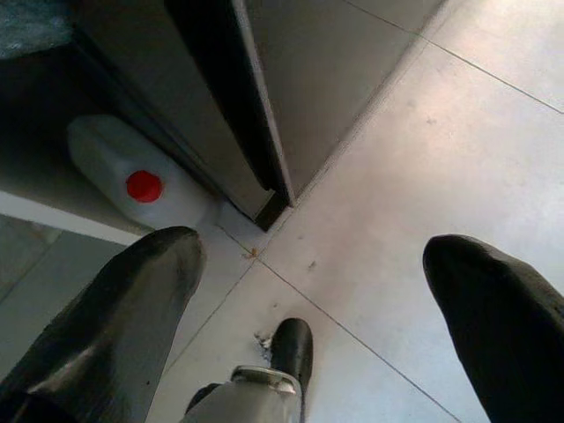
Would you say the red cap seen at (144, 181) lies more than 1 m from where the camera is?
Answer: no
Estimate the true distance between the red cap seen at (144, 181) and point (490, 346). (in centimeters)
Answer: From the red cap seen at (144, 181) to point (490, 346) it is 47.7 cm.
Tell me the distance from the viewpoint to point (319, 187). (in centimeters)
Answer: The camera is separated from point (319, 187) by 67.4 cm.
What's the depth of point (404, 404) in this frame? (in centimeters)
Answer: Point (404, 404) appears at a camera distance of 58.9 cm.
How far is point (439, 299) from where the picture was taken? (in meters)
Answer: The range from the camera to point (439, 299) is 0.095 m.
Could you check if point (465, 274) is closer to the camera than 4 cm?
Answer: no
